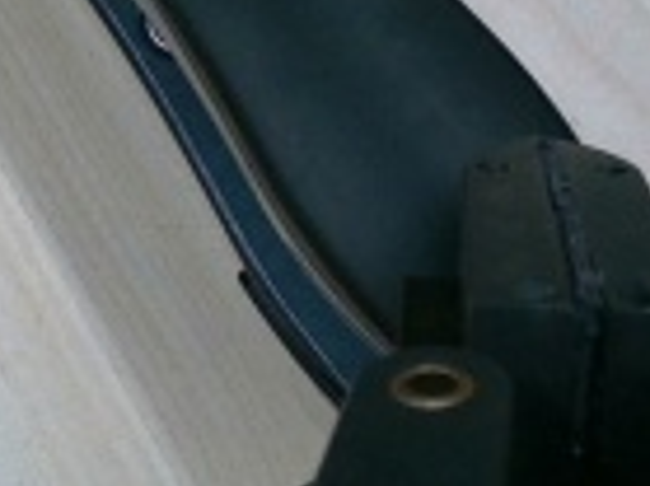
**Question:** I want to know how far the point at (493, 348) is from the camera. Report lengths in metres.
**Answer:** Somewhere near 0.081 m.

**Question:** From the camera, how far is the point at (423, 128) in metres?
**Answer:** Around 0.116 m.

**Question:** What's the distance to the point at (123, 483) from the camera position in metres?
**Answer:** It's roughly 0.193 m from the lens.

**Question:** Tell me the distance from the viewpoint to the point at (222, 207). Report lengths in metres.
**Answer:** Roughly 0.188 m.

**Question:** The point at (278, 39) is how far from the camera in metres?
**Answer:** I'd say 0.123 m.

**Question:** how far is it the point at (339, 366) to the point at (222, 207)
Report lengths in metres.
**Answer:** Just about 0.036 m.

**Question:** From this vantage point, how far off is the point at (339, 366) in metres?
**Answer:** That's 0.178 m.

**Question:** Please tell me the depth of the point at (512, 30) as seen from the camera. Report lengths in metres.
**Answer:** Close to 0.209 m.

